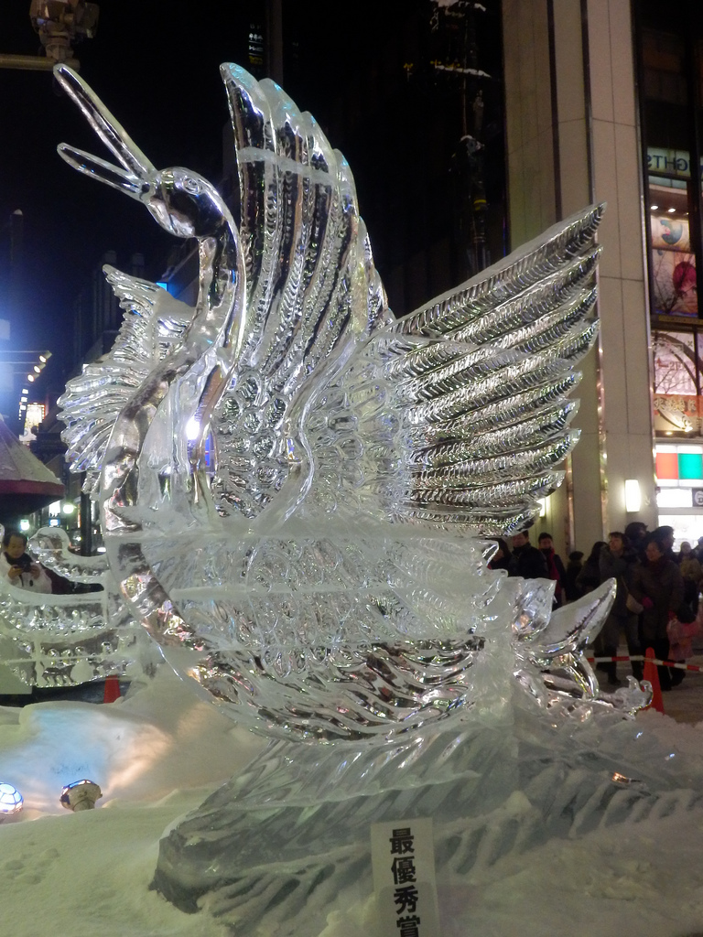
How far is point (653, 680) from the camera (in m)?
5.152
